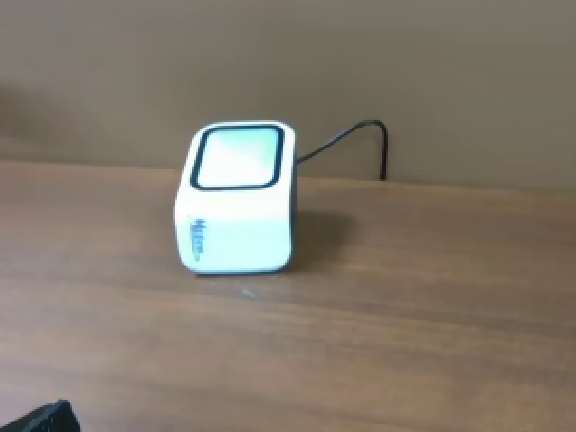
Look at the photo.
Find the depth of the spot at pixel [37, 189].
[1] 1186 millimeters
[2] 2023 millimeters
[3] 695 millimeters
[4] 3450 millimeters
3
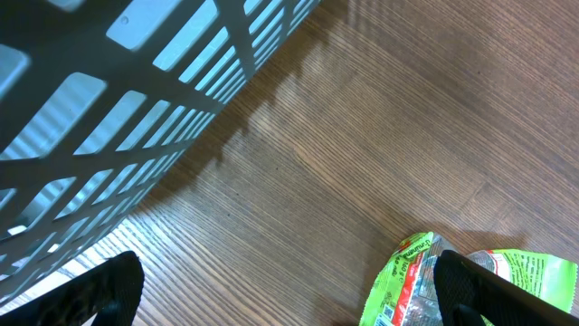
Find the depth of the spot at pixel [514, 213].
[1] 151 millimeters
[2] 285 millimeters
2
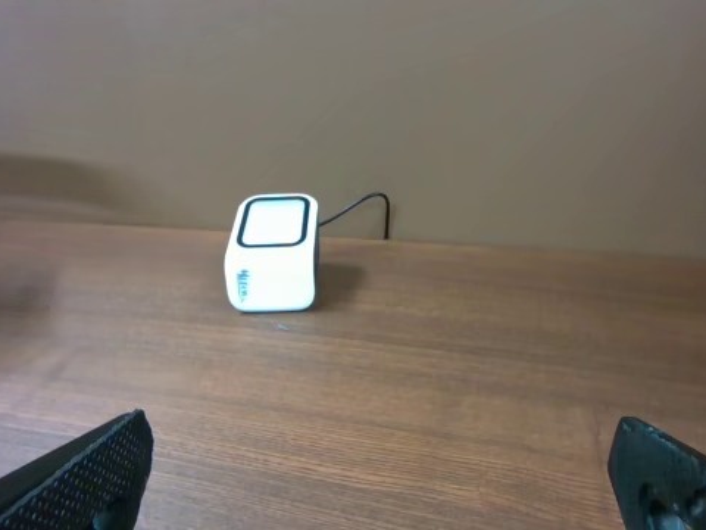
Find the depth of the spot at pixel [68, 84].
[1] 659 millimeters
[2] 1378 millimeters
1
